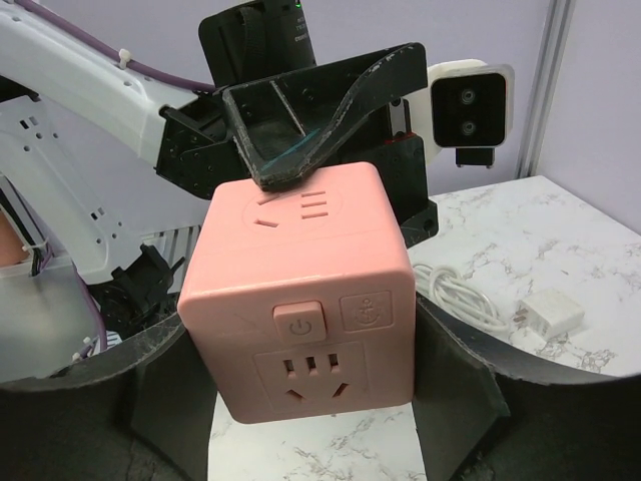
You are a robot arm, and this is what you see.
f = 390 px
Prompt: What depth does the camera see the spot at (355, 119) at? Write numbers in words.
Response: Sixteen centimetres

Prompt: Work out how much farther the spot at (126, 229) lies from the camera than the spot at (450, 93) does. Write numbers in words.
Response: Twenty-three centimetres

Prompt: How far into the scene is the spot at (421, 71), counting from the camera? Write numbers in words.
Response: Nineteen centimetres

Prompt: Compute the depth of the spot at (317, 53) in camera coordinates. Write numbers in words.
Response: Sixty-seven centimetres

